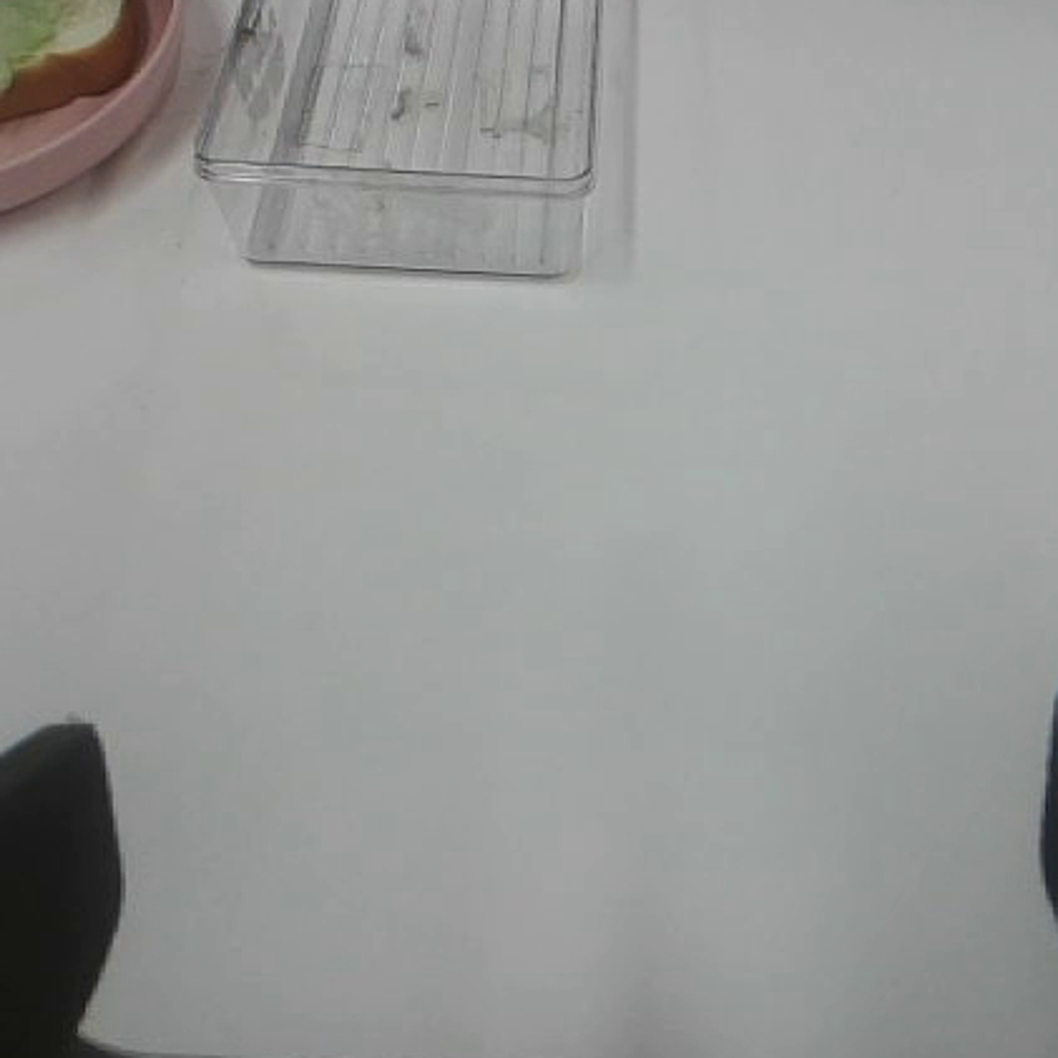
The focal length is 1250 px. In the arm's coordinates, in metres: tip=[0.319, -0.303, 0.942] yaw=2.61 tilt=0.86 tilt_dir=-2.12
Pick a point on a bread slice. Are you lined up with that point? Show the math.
Bread slice: pixel (91, 56)
Going straight down, the gripper lands at: (524, 1014)
Error right in the picture ≈ -0.169 m
Error up in the picture ≈ 0.340 m
Picture right, in the arm's axes = (cos(yaw), sin(yaw)) = (cos(2.61), sin(2.61)) = (-0.862, 0.507)
Picture up, in the arm's axes = (-sin(yaw), cos(yaw)) = (-0.507, -0.862)
Move = error right × picture right + error up × picture up = -0.169 × (-0.862, 0.507) + 0.340 × (-0.507, -0.862) = (-0.027, -0.379) m
Target = tip + move = (0.319, -0.303) + (-0.027, -0.379) = (0.292, -0.682) m
Length of the move = √((-0.027)² + (-0.379)²) = 0.380 m
Lined up (within 0.02 m)? 0.380 ≥ 0.02, so no
